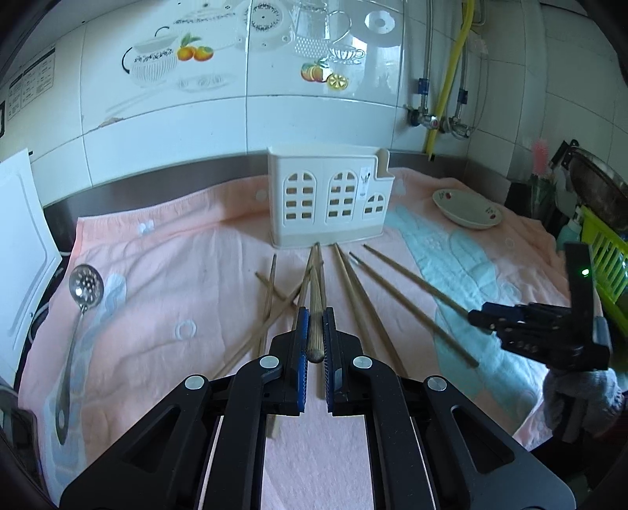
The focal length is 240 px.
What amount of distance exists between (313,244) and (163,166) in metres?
0.307

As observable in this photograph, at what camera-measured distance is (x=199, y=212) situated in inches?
15.06

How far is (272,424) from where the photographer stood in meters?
0.162

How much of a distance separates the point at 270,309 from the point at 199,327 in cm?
8.4

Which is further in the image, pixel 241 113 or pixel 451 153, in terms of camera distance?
pixel 451 153

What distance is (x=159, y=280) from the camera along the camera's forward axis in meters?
0.282

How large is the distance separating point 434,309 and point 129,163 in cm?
55.2

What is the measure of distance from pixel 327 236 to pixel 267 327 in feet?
0.586

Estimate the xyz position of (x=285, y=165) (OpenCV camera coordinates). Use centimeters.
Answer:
(-4.0, -11.2, 29.1)

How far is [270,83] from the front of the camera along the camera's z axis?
1.150 ft

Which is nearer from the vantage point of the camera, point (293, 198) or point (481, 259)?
point (293, 198)

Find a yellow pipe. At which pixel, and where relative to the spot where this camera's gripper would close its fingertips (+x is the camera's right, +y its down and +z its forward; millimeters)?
(448, 79), offset (317, -456, 273)

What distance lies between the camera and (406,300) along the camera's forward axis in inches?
11.18

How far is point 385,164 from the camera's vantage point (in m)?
0.376

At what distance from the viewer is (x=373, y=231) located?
404 millimetres

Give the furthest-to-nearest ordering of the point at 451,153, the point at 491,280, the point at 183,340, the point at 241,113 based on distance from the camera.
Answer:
1. the point at 451,153
2. the point at 241,113
3. the point at 491,280
4. the point at 183,340

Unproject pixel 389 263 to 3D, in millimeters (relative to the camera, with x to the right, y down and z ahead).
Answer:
(108, 15, 347)

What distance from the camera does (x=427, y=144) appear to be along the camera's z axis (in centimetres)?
54.2

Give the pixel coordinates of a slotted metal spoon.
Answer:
(86, 286)
